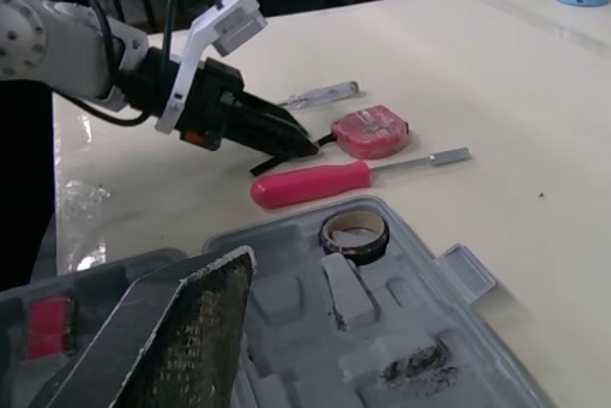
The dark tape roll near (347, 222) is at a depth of thirty-six centimetres.
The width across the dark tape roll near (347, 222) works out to four centimetres.
